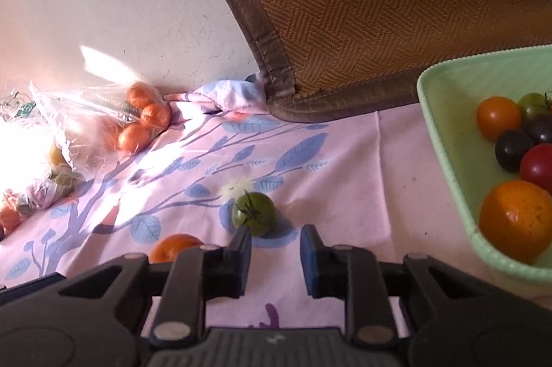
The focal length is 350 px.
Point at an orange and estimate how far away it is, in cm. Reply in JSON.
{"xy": [517, 219], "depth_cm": 11.1}
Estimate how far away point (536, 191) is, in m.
0.113
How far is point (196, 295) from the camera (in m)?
0.070
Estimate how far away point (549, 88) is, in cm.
18.4
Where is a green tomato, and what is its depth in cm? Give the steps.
Position in the image: (254, 210)
Opposite edges: (235, 201), (275, 224)
Size in the image = √((275 - 235)² + (224 - 201)²) = 46 px
Actual size ≈ 2.9 cm
Distance = focal length · actual size / size in the image = 350 · 2.9 / 46 = 22.1 cm
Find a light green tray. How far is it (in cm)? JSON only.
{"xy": [461, 90], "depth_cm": 20.7}
